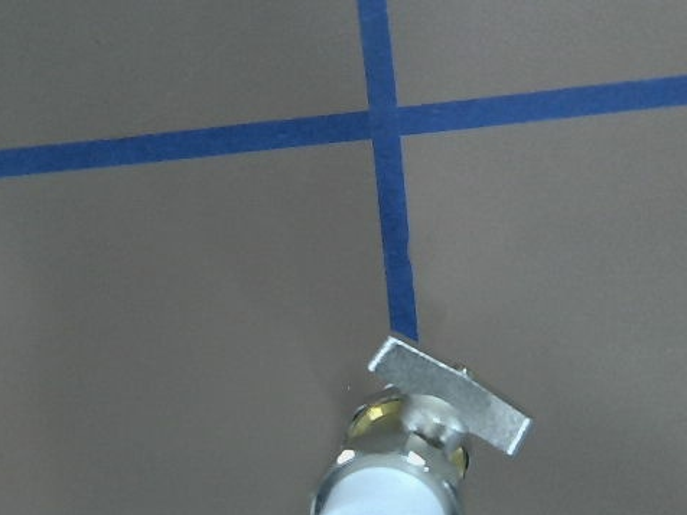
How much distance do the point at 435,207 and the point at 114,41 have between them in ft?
0.415

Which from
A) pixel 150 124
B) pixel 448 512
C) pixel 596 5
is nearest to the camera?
pixel 448 512

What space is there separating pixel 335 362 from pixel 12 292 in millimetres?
125

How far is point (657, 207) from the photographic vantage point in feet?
0.743

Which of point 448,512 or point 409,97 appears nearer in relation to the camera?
point 448,512

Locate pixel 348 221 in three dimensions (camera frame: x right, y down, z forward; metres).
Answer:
(0.002, -0.013, 0.238)

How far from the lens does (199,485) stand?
0.848 feet

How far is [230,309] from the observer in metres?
0.247

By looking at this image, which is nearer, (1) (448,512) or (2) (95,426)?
(1) (448,512)

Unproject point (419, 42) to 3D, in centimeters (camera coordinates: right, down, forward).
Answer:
(2.6, -7.3, 22.6)

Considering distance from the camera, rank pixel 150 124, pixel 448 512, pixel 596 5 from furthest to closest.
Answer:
pixel 150 124
pixel 596 5
pixel 448 512

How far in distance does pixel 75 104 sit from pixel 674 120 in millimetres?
208

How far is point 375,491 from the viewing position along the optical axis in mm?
173

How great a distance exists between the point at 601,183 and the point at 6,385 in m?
0.233

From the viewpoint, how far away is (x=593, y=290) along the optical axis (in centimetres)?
23.3

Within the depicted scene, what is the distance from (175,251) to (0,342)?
0.078 m

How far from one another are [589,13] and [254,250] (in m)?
0.140

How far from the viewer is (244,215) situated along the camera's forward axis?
0.791 ft

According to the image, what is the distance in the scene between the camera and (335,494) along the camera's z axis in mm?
180

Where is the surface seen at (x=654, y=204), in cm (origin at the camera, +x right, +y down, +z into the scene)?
(10.7, -1.8, 22.6)

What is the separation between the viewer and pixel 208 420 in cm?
25.4

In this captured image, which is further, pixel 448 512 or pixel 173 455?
pixel 173 455

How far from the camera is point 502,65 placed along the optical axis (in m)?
0.225
